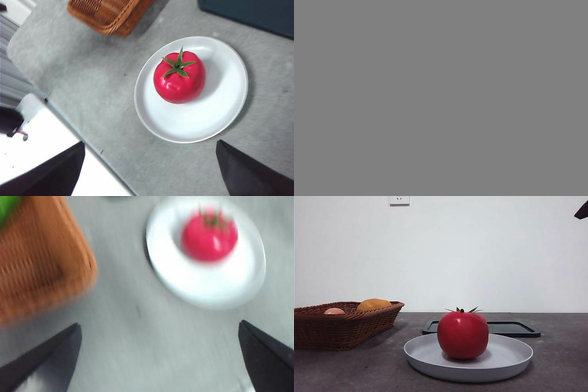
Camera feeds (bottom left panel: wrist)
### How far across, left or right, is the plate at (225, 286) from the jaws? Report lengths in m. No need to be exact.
0.09m to the right

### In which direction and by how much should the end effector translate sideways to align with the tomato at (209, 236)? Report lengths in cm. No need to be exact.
6cm to the right

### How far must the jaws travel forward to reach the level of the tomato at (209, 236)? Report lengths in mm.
roughly 242mm

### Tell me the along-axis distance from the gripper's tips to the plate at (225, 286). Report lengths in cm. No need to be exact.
roughly 24cm

